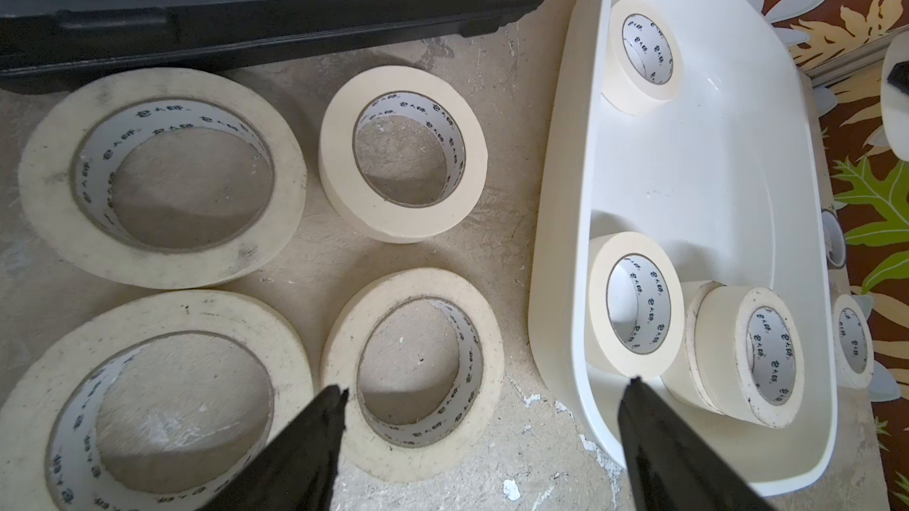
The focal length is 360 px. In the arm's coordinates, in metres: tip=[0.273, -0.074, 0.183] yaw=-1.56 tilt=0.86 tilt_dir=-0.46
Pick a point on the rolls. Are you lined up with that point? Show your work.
Rolls: pixel (420, 371)
Spot straight below the gripper: (373, 348)
Gap right in the image ≈ 0.034 m
Gap up in the image ≈ -0.016 m
Image right, in the arm's axes = (cos(yaw), sin(yaw)) = (cos(-1.56), sin(-1.56)) = (0.011, -1.000)
Image up, in the arm's axes = (-sin(yaw), cos(yaw)) = (1.000, 0.011)
Move = gap right * image right + gap up * image up = 0.034 * (0.011, -1.000) + (-0.016) * (1.000, 0.011) = (-0.016, -0.034) m
Target = tip + move = (0.273, -0.074) + (-0.016, -0.034) = (0.257, -0.108) m
Length of the move = sqrt((-0.016)^2 + (-0.034)^2) = 0.038 m
Lined up (within 0.02 m)? 0.038 >= 0.02, so no
